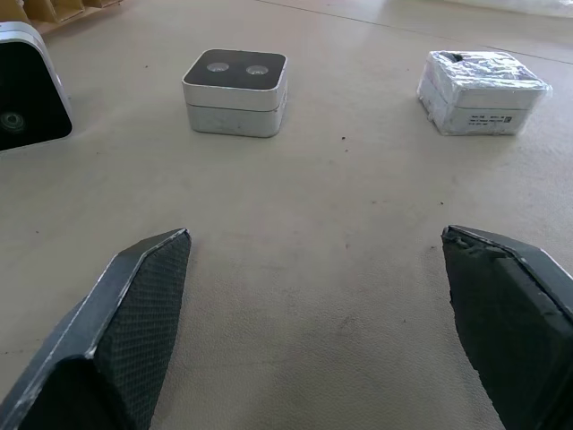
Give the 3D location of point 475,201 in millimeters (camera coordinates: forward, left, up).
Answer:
(133, -73, 5)

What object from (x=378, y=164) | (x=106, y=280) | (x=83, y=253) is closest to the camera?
(x=106, y=280)

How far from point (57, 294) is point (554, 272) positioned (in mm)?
118

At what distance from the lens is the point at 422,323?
9.6cm

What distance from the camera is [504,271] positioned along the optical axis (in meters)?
0.070

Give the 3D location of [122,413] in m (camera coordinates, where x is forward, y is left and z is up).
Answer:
(0.060, 0.027, -0.034)

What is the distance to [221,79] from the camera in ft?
0.485

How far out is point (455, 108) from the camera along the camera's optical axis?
154 mm

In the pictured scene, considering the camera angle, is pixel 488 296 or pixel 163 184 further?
pixel 163 184

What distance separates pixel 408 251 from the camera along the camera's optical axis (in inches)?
4.45

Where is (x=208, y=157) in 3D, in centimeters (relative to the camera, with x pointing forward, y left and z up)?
(14.7, 3.0, 2.4)

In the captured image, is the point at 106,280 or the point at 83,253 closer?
the point at 106,280

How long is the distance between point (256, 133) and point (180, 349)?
9.7cm

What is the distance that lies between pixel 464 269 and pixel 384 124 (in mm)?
104

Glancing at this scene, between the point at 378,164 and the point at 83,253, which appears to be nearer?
the point at 83,253

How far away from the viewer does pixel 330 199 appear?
13.0 cm

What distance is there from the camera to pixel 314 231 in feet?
0.386

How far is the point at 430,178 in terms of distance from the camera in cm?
14.2

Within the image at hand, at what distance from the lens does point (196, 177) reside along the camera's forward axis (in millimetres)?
136

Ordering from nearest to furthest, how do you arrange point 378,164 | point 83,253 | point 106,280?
1. point 106,280
2. point 83,253
3. point 378,164

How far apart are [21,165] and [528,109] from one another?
0.702ft

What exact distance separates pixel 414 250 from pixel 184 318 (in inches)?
2.88
